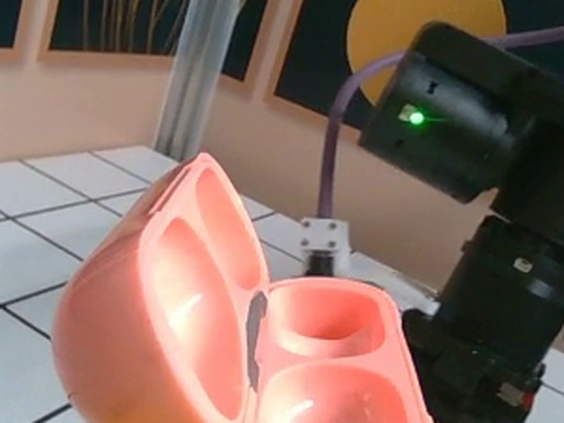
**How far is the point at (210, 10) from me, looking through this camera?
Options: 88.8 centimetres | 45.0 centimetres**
88.8 centimetres

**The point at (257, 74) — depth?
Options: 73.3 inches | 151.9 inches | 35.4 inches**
35.4 inches

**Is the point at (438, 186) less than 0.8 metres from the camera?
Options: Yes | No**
Yes

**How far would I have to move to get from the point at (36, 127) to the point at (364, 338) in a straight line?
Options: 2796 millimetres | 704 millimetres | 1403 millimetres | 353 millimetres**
704 millimetres

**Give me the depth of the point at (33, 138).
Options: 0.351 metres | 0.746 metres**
0.746 metres

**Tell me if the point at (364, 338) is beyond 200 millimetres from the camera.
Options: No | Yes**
No

